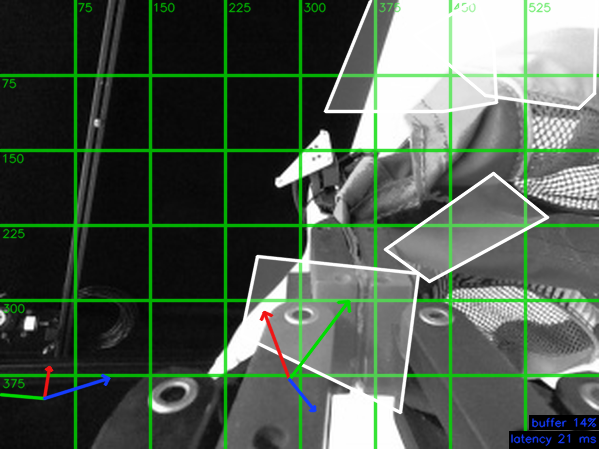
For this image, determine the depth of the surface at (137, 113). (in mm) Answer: 1149 mm.
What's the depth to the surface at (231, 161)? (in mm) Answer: 1310 mm.
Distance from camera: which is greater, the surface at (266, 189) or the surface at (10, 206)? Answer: The surface at (266, 189).
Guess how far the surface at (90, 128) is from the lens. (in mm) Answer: 1087 mm.
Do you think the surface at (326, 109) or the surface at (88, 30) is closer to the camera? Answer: The surface at (88, 30).
